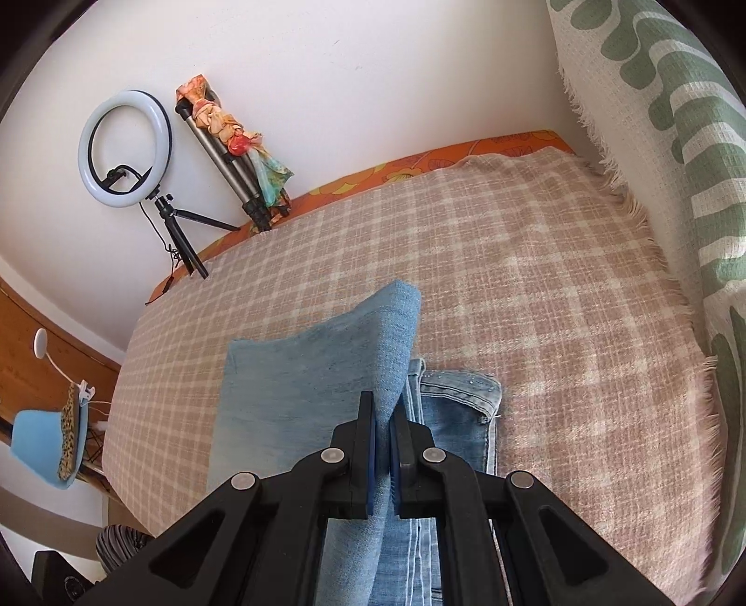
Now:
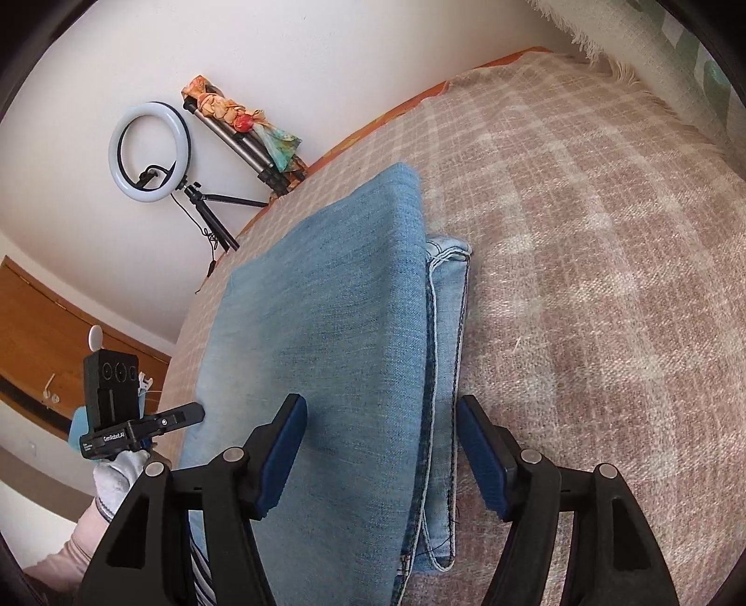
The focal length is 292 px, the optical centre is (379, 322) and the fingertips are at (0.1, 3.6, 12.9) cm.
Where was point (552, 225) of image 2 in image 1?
[560, 376]
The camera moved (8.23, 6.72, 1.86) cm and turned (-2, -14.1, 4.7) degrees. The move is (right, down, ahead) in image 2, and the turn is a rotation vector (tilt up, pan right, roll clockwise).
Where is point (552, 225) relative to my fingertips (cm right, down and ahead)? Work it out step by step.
In image 1: (560, 376)
Lens distortion: too large to triangulate
Depth: about 11.6 cm
Right of the camera: about 8.3 cm
Down from the camera: about -4.6 cm
Offset = (right, down, depth) - fingertips = (8.3, -4.6, 11.6) - (0.1, 3.6, 12.9) = (8.2, -8.2, -1.3) cm
Would closing now pinch that exact spot? no
